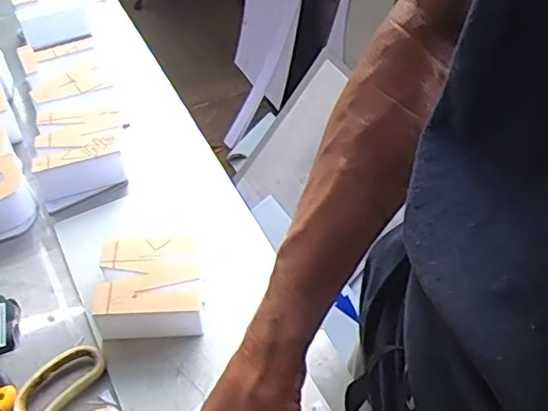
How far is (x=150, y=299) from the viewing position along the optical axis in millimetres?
446

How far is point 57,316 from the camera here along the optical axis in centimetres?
48.6

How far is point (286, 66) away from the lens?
1.673 m

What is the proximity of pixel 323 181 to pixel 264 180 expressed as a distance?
1169 mm

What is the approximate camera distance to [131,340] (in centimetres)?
47.0

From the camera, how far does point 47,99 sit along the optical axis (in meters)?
0.600

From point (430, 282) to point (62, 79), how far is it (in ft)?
1.634

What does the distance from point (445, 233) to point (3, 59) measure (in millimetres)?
561

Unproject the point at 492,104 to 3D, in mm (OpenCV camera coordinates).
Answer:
(102, -47, 272)

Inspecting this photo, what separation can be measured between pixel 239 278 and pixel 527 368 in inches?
14.69

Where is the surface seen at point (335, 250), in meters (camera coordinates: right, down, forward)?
(0.038, 0.028, 0.356)

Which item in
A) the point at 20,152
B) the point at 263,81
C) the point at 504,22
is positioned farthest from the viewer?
the point at 263,81

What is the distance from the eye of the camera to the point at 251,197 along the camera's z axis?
152.6 cm

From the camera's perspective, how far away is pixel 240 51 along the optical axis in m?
1.895

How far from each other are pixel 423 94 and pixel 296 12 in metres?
1.307

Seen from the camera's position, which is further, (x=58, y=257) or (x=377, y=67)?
(x=58, y=257)

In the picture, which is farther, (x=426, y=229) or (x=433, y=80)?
(x=433, y=80)

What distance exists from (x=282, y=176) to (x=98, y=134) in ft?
3.167

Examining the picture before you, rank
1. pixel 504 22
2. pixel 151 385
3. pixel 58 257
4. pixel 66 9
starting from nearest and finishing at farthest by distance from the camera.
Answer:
1. pixel 504 22
2. pixel 151 385
3. pixel 58 257
4. pixel 66 9

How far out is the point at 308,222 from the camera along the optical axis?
1.158 feet

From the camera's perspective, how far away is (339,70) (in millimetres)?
1392

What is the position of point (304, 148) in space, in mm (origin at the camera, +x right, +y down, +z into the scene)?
(79, -147, 1498)

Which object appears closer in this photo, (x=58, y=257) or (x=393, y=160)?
(x=393, y=160)
